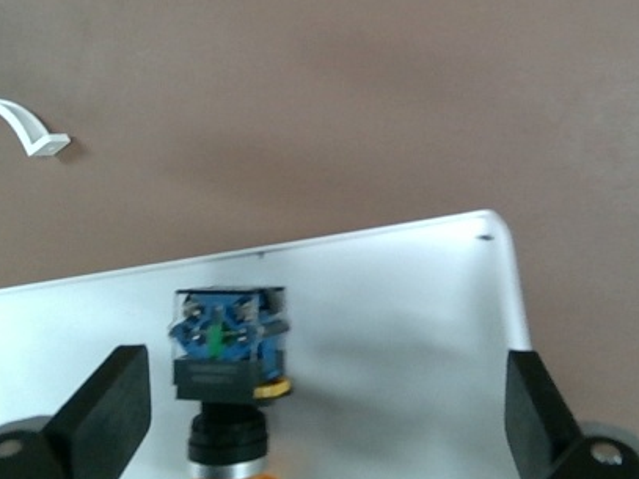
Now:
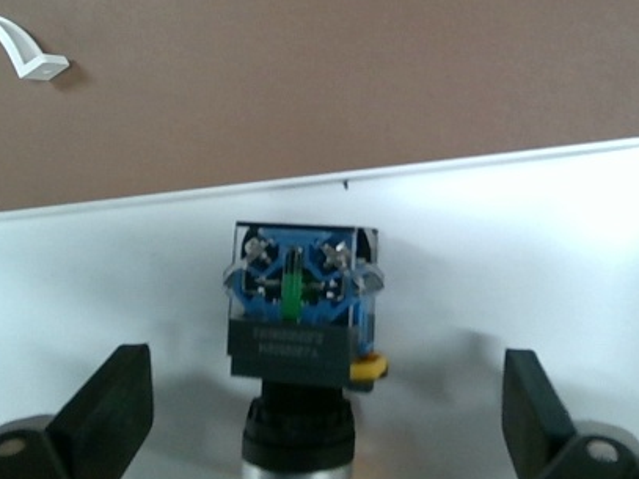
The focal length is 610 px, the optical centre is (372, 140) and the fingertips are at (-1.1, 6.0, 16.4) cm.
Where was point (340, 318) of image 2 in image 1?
[246, 355]
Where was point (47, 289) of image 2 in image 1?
[51, 344]
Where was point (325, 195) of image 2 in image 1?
[247, 263]
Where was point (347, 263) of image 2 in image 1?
[253, 315]
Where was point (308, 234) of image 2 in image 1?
[225, 297]
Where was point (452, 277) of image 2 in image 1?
[338, 317]
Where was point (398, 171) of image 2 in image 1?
[297, 245]
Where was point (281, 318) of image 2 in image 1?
[209, 356]
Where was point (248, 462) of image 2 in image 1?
[191, 460]
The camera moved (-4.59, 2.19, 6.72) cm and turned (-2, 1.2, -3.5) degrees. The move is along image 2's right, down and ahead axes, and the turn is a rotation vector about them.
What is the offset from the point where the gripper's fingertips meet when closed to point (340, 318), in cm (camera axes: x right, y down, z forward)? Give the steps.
In image 1: (246, 355)
Lens distortion: small
With the camera's turn undone = (246, 355) rotated by (2, -1.2, 3.5) degrees = (222, 324)
Disparity in x = 222 - 340 = -118 px
Pixels from centre = 222 - 372 = -150 px
Depth = (focal length × move right - pixels from centre × move ahead) / disparity = (610 × (-4.59) - (-150) × 6.72) / (-118) = (-2799.9 - (-1008)) / (-118) = -1791.9 / (-118) = 15.2 cm
Right of the camera = (x - centre x) × depth / focal length = (340 - 372) × 15.2 / 610 = -0.8 cm
Down from the camera = (y - centre y) × depth / focal length = (318 - 140) × 15.2 / 610 = 4.4 cm
From the fingertips = (right, down, depth) - fingertips = (-0.8, 4.4, 15.2) - (-1.1, 6.0, 16.4) = (0.3, -1.6, -1.2) cm
Would closing now pinch that exact spot? maybe
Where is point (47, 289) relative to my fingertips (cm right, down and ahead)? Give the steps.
In image 1: (51, 344)
Lens distortion: small, but the parallax is too slight for a reliable depth
Depth by eye ≈ 20.2 cm
Right of the camera ≈ -10.9 cm
Down from the camera ≈ 5.0 cm
From the fingertips = (right, down, depth) - fingertips = (-10.9, 5.0, 20.2) - (-1.1, 6.0, 16.4) = (-9.8, -1.0, 3.8) cm
Would closing now pinch that exact spot? no
